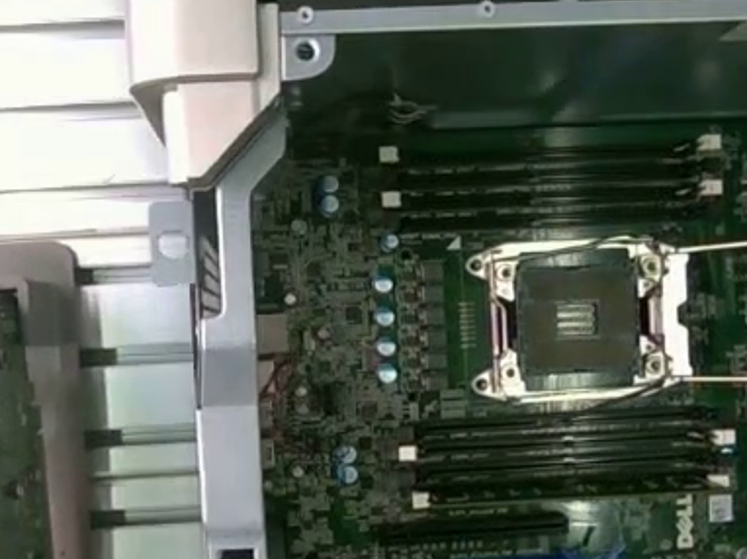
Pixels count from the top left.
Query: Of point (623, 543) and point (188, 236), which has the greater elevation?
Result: Point (188, 236).
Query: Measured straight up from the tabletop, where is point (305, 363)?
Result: 1.7 centimetres.
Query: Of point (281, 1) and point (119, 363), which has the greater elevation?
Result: Point (281, 1).
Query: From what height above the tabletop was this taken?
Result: 37.6 centimetres.
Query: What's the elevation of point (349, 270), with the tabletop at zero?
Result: 1.7 centimetres.
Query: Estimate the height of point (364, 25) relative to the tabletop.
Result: 16.5 centimetres.
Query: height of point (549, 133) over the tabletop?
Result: 1.8 centimetres.
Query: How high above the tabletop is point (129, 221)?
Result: 0.0 centimetres.
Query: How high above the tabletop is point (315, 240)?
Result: 1.7 centimetres.
